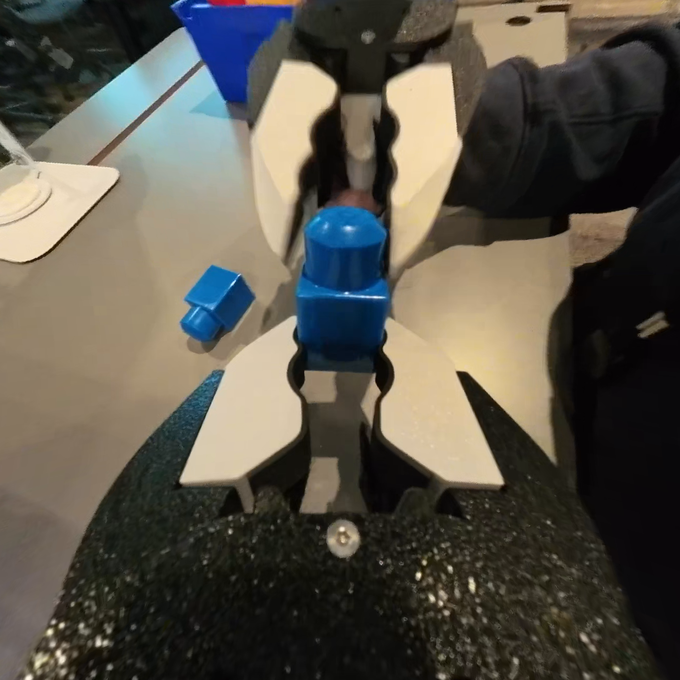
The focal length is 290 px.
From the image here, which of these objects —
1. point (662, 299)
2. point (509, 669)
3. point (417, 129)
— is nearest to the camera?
point (509, 669)

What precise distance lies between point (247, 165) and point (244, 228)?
114 millimetres

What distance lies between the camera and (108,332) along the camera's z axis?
25.7 cm

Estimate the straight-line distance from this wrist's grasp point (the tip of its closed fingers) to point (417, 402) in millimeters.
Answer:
71

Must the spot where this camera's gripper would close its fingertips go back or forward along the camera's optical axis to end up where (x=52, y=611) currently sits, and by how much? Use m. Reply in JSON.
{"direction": "forward", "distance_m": 0.020}

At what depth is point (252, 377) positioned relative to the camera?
0.091m

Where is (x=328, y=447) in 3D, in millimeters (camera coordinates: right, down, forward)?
(-8, 71, 188)

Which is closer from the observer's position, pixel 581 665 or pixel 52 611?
pixel 581 665

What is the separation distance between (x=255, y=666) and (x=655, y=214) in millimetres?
237

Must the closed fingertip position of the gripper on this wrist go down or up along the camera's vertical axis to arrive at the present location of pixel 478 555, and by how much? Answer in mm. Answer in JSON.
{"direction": "down", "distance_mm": 45}

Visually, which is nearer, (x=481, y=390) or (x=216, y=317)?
(x=481, y=390)

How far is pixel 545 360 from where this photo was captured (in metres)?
0.196

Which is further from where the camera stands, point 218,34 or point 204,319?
point 218,34

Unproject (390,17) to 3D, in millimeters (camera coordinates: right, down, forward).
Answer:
(22, -139, 123)

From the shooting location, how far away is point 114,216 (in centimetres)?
33.8

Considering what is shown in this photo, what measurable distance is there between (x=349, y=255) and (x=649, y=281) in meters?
0.160

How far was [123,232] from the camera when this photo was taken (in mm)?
322

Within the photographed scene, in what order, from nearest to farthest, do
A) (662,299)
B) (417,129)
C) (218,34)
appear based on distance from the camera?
(417,129), (662,299), (218,34)

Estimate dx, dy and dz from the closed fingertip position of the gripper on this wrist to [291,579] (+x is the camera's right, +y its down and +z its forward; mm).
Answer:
(-8, 47, -99)

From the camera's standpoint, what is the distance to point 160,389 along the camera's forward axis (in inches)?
8.82

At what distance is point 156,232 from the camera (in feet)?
1.032

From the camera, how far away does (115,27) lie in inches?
35.76

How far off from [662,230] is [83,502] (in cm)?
37.4

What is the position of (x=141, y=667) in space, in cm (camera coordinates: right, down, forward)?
(-2.6, 4.3, 3.7)

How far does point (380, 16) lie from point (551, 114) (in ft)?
0.442

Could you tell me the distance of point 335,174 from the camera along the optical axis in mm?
156

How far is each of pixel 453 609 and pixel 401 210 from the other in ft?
0.321
